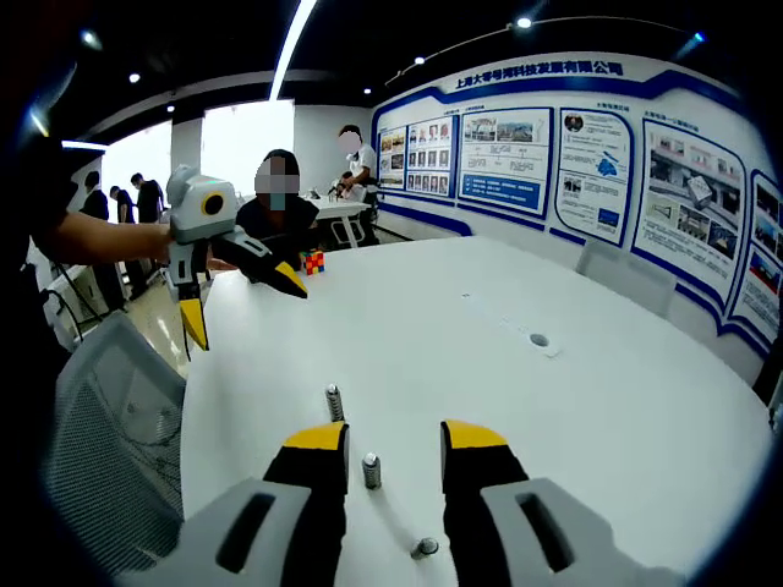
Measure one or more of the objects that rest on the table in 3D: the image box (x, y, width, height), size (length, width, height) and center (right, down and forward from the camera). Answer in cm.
1. small metal cylinder: [362, 452, 20, 37]; [1.5, 1.0, 5.8]; [-1.8, 16.1, 18.9] cm

